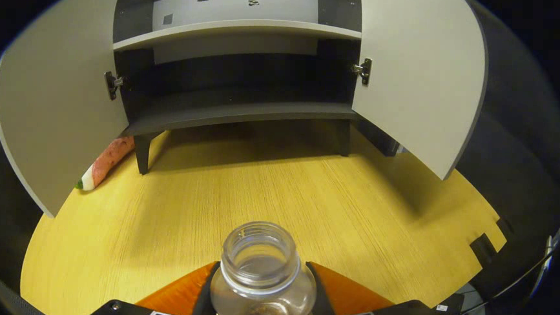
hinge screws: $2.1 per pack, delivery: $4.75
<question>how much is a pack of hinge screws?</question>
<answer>$2.1 per pack</answer>
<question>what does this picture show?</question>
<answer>a clear, open-topped container held between orange gripper fingers, in front of a small open cabinet on a light wood-look surface.</answer>
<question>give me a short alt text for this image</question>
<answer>a gripper holding a clear container in front of an open cabinet.</answer>
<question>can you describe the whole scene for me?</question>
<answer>a wide-angle view looks over a yellowish wood-look surface toward a small dark cabinet on legs, with both of its pale doors swung open. at the bottom, orange gripper fingers are around a clear container with no lid. a pinkish-red object with a white and green end lies on the left, partly behind a door.</answer>
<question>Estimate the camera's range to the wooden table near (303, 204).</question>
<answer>Approximately 30.3 cm.</answer>
